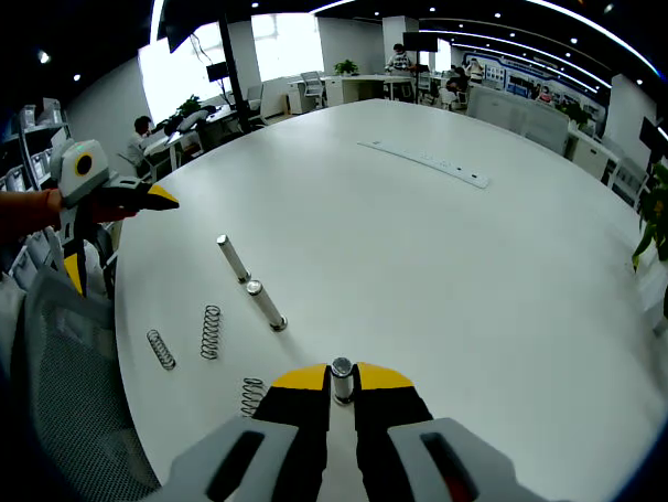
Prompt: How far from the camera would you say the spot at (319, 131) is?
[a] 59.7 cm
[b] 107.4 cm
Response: a

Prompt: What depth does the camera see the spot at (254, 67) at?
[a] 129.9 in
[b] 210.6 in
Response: a

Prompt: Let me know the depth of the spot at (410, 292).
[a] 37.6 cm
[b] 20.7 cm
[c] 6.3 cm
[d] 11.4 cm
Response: b

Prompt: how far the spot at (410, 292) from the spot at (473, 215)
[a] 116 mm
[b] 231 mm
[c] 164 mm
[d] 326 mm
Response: c

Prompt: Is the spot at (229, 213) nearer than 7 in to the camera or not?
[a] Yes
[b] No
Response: b

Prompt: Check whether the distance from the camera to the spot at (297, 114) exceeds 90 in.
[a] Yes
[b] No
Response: a

